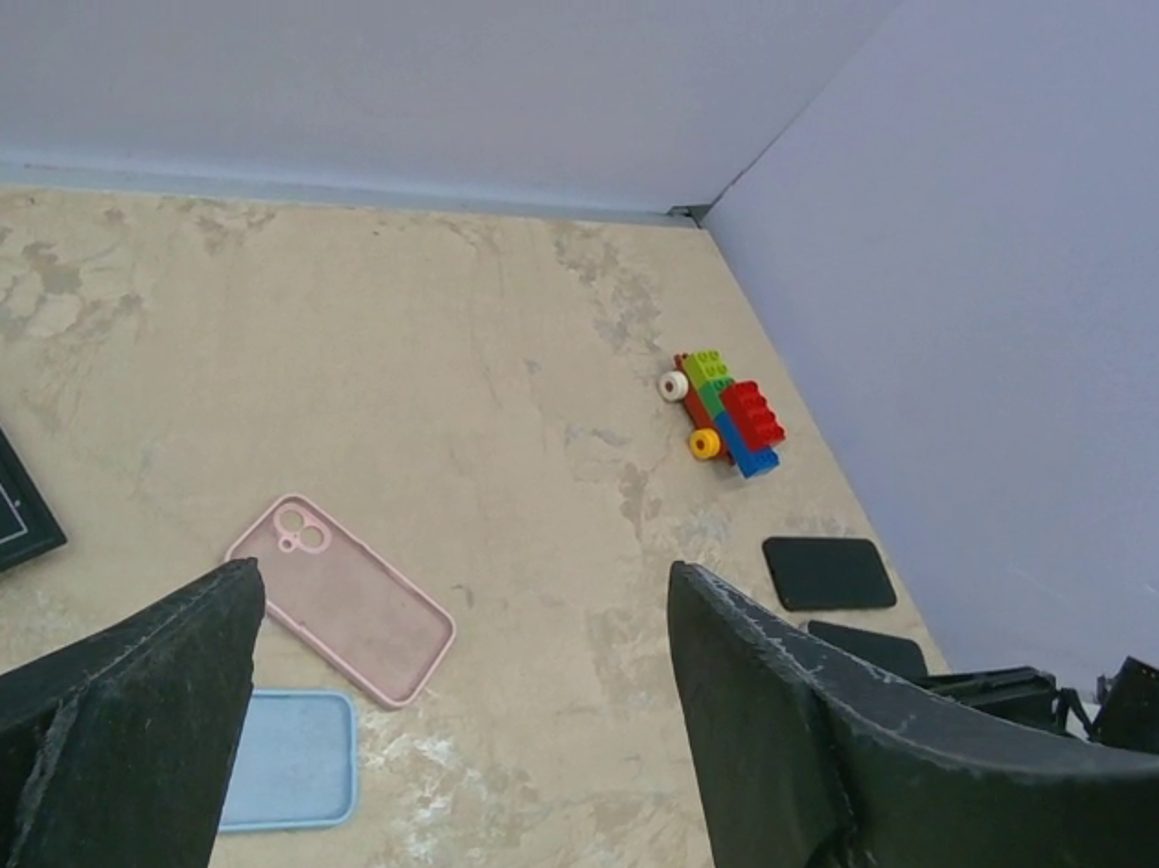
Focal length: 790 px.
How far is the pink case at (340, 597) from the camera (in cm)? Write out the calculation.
Actual span ≈ 15.4 cm
Edge pixels: (252, 526), (432, 672)
Span in pixels = sqrt((432 - 252)^2 + (672 - 526)^2) = 232 px
Depth = focal length * actual span / span in pixels = 790 * 15.4 / 232 = 52.4 cm
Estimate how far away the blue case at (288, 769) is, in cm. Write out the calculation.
Actual span ≈ 7.6 cm
Edge pixels: (288, 690), (288, 828)
Span in pixels = 828 - 690 = 138 px
Depth = focal length * actual span / span in pixels = 790 * 7.6 / 138 = 43.5 cm
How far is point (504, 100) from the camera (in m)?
0.70
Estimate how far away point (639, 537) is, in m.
0.67
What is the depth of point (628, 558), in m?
0.65
